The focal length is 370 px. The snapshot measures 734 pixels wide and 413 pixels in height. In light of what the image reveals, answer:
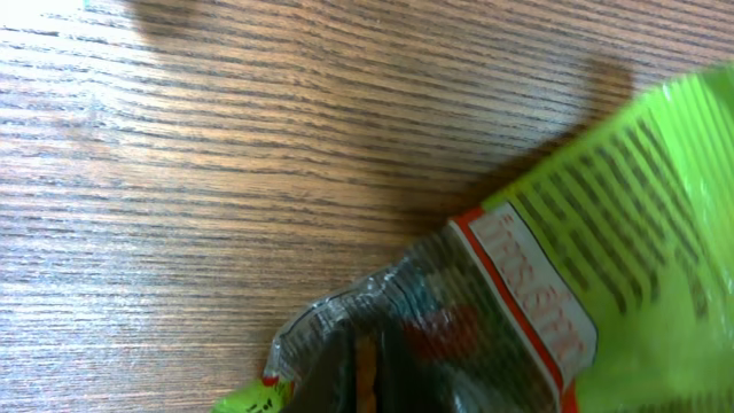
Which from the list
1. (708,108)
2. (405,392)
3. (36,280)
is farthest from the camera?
(708,108)

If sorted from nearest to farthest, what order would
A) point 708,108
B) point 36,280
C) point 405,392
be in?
point 405,392, point 36,280, point 708,108

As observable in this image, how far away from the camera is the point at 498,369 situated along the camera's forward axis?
0.10 metres

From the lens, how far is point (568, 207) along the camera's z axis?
0.10 metres

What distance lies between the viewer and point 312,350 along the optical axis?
0.10 metres

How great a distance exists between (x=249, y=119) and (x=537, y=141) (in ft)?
0.25

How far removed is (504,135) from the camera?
101 millimetres

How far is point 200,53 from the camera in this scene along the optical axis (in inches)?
3.17

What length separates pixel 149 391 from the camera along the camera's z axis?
10.0cm

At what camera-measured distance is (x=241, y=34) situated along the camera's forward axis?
0.08 metres

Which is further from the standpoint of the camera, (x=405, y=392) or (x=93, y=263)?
(x=93, y=263)

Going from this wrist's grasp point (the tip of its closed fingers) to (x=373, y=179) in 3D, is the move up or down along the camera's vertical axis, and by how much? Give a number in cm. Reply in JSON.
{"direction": "up", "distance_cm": 4.1}

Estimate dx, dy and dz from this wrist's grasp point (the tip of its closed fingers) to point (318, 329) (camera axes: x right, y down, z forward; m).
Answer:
(-0.012, -0.001, 0.004)

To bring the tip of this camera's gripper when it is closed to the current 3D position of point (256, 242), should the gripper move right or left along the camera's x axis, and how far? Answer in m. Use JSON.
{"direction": "left", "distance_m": 0.028}

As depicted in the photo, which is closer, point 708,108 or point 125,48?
point 125,48

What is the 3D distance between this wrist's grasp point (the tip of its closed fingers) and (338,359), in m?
0.03

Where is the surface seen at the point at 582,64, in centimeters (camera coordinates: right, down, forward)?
(5.8, -3.9, 10.1)

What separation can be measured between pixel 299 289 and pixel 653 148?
0.11m

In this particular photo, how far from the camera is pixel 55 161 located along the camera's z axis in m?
0.08

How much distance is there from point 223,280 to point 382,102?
6.1 centimetres

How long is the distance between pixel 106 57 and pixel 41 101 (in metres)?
0.02

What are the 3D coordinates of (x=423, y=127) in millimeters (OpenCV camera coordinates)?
(14, -21, 96)

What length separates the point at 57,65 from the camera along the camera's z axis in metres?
0.07

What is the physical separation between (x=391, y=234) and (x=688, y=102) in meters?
0.10

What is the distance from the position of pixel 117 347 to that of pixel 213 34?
8.1 cm

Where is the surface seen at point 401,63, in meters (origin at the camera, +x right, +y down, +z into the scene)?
(0.008, -0.035, 0.090)

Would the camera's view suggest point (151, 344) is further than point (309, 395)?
Yes
